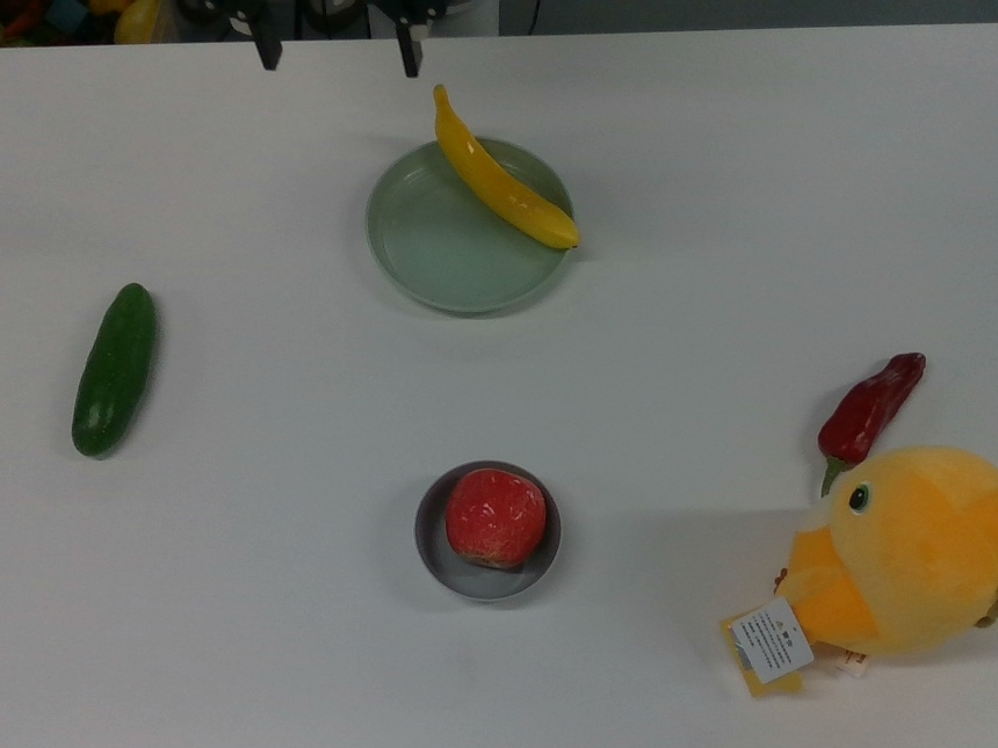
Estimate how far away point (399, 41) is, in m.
0.619
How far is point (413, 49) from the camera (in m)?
0.629
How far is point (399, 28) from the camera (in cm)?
61.4
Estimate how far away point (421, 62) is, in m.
0.635
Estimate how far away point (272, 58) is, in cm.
65.2
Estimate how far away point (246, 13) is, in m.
0.619
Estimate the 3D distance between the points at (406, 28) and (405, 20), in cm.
0.6
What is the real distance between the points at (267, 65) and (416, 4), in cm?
11.3
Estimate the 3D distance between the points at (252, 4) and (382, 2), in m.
0.081
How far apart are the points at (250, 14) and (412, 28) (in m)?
0.098
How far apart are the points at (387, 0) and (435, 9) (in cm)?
2.9
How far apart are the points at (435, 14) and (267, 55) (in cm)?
12.0
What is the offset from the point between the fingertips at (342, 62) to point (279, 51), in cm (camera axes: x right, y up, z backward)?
-4.2, 0.9, -0.6
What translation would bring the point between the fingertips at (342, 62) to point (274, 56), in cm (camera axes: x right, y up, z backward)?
-4.4, 0.4, -0.2
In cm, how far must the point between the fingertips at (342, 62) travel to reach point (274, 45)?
4.5
